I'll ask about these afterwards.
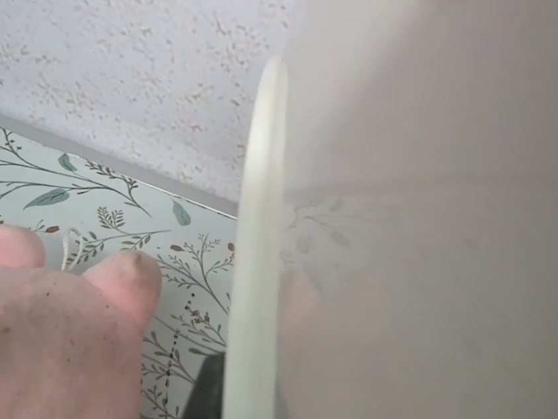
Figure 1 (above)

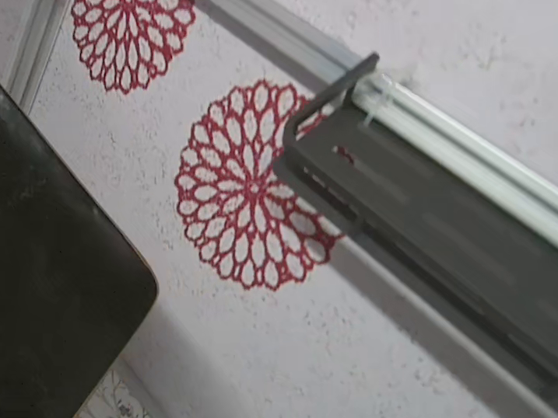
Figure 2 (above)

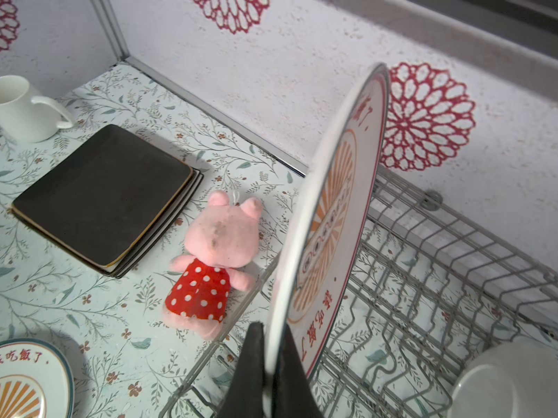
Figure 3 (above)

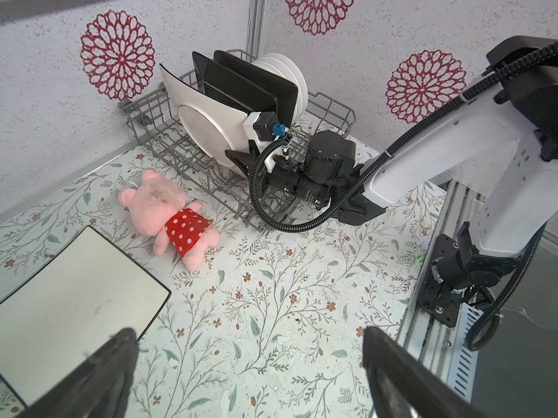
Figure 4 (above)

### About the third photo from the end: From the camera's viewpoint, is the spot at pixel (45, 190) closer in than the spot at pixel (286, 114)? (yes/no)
yes

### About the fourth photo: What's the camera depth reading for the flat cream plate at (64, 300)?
0.361 m

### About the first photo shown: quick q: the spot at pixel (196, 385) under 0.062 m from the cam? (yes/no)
no

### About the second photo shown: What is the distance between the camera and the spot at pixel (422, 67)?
0.504 m

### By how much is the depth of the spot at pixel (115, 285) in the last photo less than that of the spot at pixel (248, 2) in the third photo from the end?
0.157 m

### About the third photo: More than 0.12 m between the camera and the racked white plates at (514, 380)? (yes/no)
yes

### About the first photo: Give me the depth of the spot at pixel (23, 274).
0.188 m

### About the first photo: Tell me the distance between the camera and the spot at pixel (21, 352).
0.165 m

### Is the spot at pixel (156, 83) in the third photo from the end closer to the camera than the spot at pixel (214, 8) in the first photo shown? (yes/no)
no

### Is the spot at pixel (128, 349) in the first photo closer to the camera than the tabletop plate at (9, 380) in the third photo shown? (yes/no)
yes

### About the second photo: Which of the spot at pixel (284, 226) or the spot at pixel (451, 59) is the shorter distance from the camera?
the spot at pixel (451, 59)

